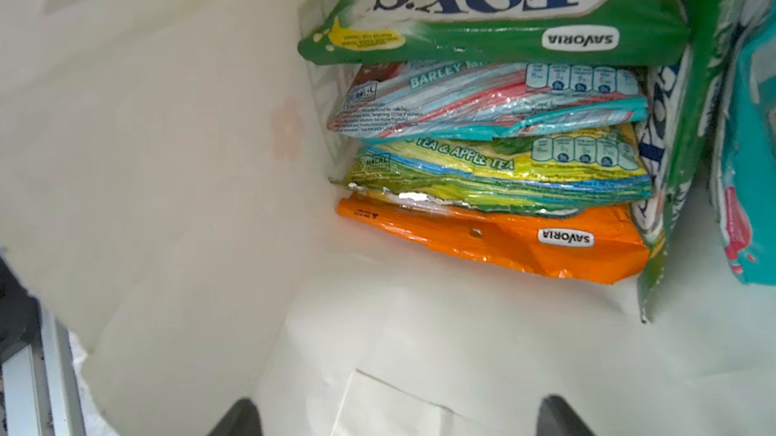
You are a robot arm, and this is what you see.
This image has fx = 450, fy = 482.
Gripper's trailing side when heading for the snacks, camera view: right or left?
left

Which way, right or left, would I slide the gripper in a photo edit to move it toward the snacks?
right

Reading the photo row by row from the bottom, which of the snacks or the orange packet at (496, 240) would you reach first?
the orange packet

